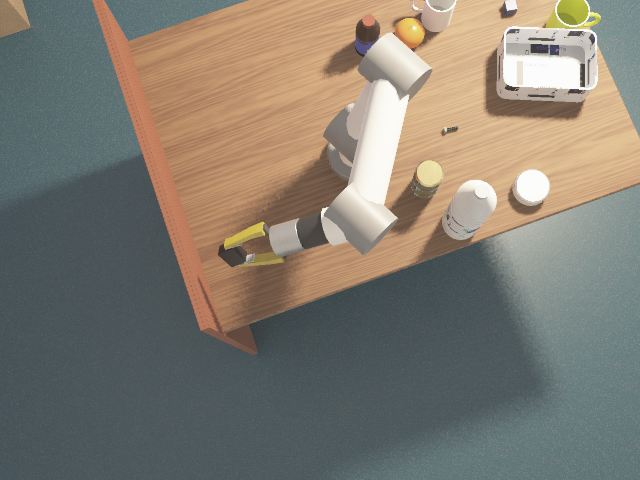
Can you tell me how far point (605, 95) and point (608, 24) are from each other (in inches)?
42.12

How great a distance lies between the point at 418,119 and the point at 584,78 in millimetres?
427

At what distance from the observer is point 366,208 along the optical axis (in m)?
1.628

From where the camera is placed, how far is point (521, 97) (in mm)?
2032

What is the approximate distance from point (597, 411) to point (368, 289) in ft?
2.808

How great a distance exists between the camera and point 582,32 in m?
1.992

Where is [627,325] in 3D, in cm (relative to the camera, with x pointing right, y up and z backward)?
(103.6, -28.8, -277.1)

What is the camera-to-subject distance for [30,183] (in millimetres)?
2905

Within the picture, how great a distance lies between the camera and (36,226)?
2876 mm

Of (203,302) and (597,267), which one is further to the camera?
(597,267)

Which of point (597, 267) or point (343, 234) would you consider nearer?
point (343, 234)

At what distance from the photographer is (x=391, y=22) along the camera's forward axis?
209.2cm

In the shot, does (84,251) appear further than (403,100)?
Yes

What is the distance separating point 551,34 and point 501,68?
0.499ft

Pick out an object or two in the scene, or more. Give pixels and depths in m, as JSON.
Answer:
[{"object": "block", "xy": [232, 255], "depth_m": 1.760}, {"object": "can", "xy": [531, 187], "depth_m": 1.969}]

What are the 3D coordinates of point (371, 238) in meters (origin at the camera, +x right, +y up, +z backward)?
(0.101, 0.003, -1.621)

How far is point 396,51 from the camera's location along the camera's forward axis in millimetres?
1650

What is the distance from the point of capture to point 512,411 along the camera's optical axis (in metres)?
2.727
